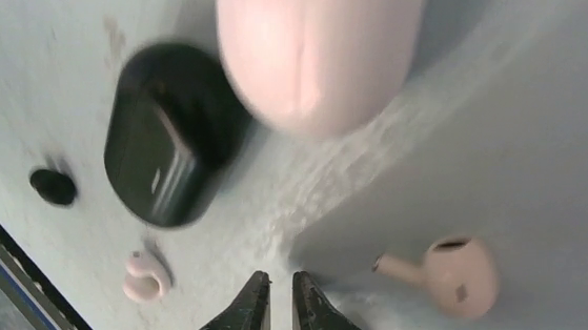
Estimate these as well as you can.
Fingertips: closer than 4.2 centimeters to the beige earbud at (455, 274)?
no

